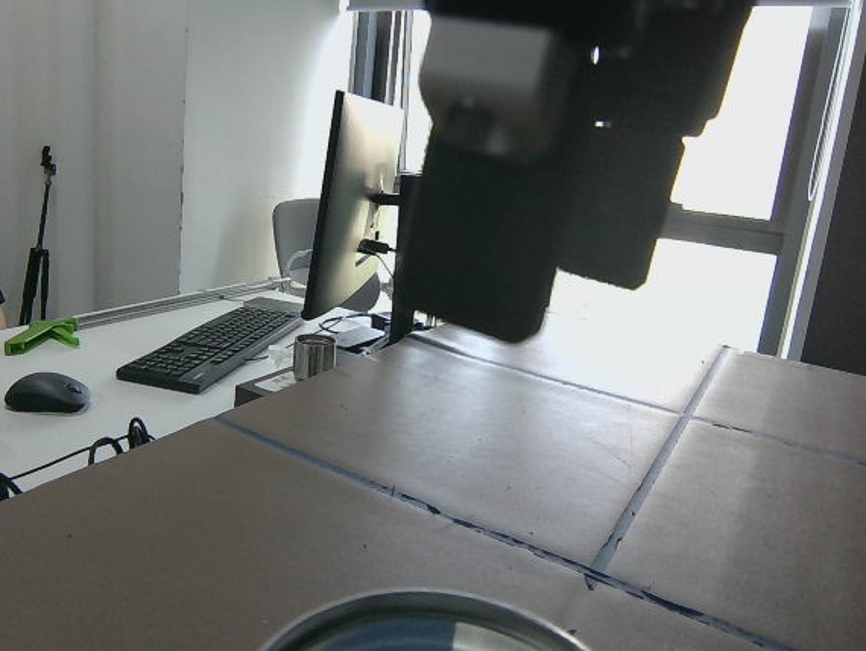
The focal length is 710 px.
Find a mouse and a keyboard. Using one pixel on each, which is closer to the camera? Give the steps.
Mouse: pixel (40, 391), depth ≈ 94.6 cm
Keyboard: pixel (216, 347), depth ≈ 121.0 cm
Compare the depths: 94.6 < 121.0
Closer: mouse
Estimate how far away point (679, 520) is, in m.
0.609
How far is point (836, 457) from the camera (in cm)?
77.2
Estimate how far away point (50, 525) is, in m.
0.522
